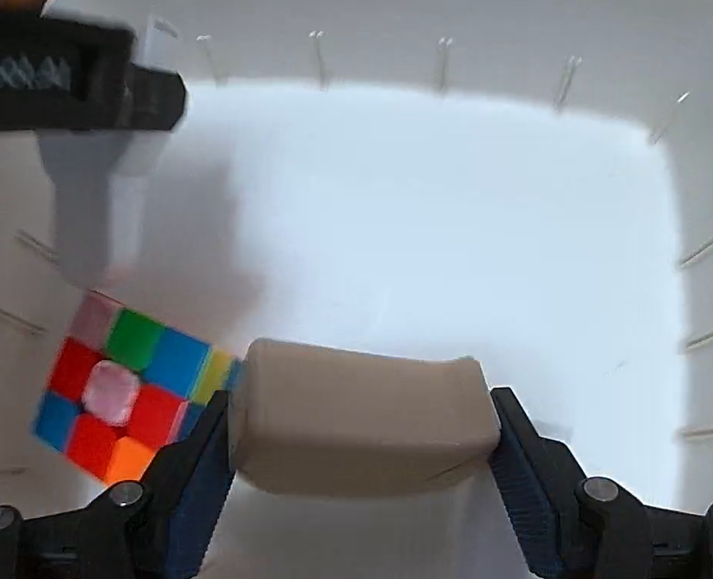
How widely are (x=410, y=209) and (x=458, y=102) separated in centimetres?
6.2

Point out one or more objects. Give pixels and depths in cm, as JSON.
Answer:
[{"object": "cube", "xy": [130, 394], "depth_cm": 12.2}, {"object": "beige rounded block", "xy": [358, 421], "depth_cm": 9.4}]

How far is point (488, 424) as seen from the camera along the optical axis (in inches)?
3.95

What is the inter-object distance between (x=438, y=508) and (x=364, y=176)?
0.447ft

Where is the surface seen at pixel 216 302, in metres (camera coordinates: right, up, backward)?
(-0.057, -0.005, -0.185)

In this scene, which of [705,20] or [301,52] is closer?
[705,20]

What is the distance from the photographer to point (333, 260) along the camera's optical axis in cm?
18.7

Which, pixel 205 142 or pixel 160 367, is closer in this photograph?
pixel 160 367

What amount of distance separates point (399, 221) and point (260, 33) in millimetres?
108

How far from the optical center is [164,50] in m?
0.203

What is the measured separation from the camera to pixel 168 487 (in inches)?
3.07

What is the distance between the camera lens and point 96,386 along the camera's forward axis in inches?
4.86

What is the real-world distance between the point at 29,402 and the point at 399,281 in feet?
0.588

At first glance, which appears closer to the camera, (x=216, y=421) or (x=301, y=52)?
(x=216, y=421)

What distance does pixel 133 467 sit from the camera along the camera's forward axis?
11.5 centimetres

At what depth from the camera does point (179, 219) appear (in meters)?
0.200

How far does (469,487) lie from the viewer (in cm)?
15.1

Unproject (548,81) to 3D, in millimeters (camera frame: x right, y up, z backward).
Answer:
(86, 93, -184)
